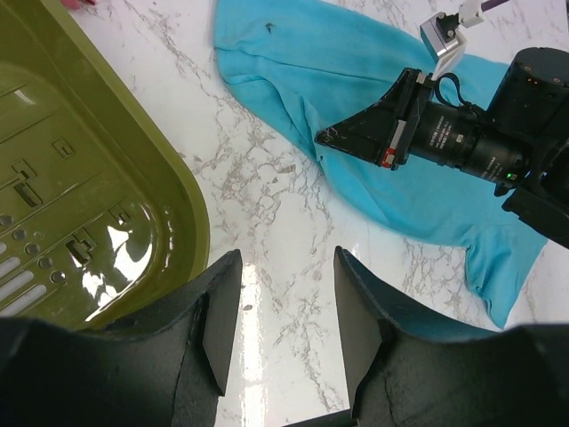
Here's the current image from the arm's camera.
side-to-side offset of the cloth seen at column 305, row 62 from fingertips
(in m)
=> 0.02 m to the right
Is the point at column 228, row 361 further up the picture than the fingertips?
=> no
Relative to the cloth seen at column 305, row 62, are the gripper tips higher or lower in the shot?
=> lower
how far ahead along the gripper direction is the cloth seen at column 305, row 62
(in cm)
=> roughly 35 cm
